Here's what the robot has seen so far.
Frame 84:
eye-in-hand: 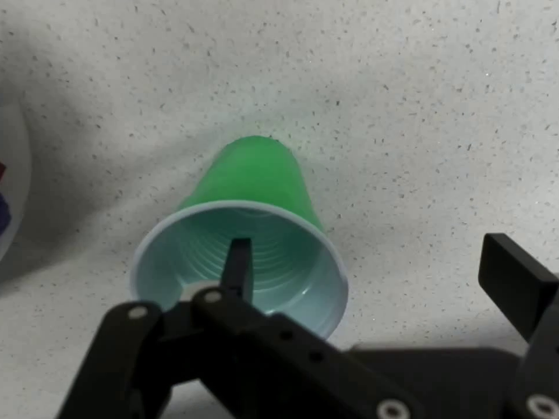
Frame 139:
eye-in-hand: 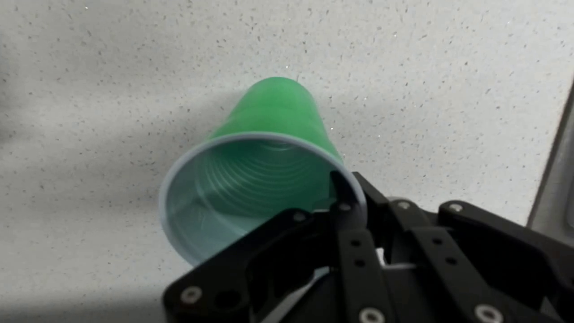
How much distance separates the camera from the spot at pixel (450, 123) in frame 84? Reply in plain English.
26.1 cm, roughly.

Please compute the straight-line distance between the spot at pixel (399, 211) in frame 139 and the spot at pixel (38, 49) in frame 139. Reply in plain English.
That's roughly 30.2 cm.

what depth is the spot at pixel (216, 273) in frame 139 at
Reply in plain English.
The spot at pixel (216, 273) in frame 139 sits about 9.3 cm away.

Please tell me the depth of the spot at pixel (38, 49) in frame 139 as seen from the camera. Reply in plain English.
Its depth is about 26.5 cm.

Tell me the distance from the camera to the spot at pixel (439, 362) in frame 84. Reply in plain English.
Around 9.1 cm.

